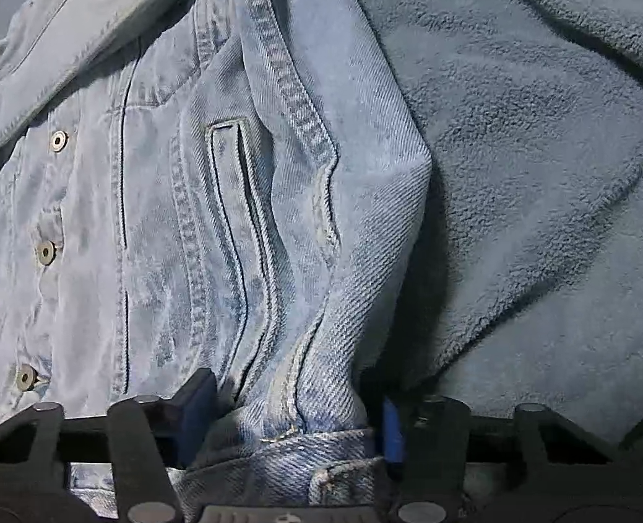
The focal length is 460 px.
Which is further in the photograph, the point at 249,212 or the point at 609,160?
the point at 249,212

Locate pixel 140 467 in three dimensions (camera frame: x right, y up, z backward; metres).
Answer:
(-0.029, -0.034, -0.067)

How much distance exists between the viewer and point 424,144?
18.5 centimetres

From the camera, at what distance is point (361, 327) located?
138mm

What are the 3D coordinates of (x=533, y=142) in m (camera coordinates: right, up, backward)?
(0.088, 0.049, -0.173)

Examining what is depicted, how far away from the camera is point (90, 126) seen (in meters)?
0.299

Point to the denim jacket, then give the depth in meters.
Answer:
(173,184), 0.226 meters

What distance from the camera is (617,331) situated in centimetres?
14.6

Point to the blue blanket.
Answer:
(595, 114)

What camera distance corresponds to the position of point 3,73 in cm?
40.9

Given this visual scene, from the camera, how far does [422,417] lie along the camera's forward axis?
0.091 meters

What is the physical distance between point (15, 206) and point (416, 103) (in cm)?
33.4

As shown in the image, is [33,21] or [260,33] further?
[33,21]

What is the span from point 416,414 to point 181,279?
6.15 inches

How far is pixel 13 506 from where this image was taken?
4.8cm

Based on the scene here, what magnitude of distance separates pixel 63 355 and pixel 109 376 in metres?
0.046

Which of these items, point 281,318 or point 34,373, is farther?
point 34,373

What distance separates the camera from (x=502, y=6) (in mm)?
189
